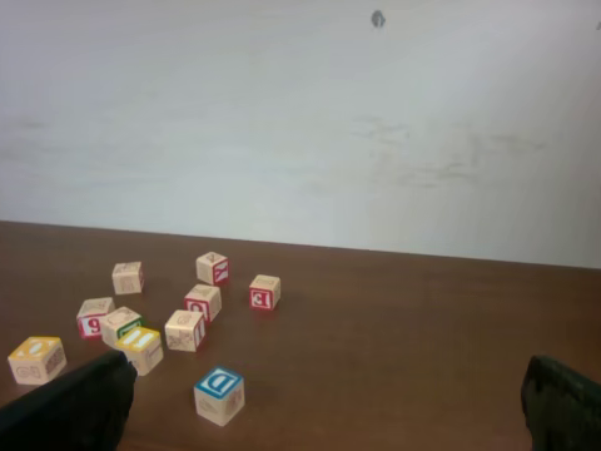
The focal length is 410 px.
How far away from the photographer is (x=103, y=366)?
0.09 meters

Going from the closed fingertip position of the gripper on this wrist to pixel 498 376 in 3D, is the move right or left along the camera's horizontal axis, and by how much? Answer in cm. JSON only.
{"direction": "right", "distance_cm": 19.3}

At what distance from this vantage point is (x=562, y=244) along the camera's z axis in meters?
0.60

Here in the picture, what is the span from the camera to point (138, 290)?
0.53 meters

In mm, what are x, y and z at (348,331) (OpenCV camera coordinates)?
(55, 120, 461)

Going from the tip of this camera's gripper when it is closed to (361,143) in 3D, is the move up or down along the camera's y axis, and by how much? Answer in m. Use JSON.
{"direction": "up", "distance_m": 0.154}

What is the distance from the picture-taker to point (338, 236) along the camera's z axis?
658 mm

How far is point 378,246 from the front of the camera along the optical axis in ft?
2.14

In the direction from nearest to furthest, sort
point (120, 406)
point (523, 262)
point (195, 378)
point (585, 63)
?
point (120, 406), point (195, 378), point (585, 63), point (523, 262)

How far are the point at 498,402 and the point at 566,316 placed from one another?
0.20m

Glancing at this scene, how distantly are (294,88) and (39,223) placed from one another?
1.701ft

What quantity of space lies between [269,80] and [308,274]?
28.0 centimetres

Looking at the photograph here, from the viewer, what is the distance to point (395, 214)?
2.052ft

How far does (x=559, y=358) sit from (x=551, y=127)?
0.31m

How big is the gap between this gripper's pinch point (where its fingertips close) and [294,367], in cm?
33.0

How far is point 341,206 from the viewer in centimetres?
63.5

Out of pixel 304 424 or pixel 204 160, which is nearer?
pixel 304 424

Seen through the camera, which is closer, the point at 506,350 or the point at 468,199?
the point at 506,350

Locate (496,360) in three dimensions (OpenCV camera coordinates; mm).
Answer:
(206, 142, 414)

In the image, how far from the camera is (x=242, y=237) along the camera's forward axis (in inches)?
27.15

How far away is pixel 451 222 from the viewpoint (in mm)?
614

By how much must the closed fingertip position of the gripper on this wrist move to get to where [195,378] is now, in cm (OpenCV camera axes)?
(-10.5, 11.2, 29.8)

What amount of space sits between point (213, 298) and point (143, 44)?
0.38m

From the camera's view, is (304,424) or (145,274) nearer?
(304,424)

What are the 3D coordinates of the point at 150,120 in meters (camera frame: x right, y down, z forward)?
(-0.227, -0.160, 0.632)

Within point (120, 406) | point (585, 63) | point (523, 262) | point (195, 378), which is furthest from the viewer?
point (523, 262)

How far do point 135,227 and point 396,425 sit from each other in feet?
1.80
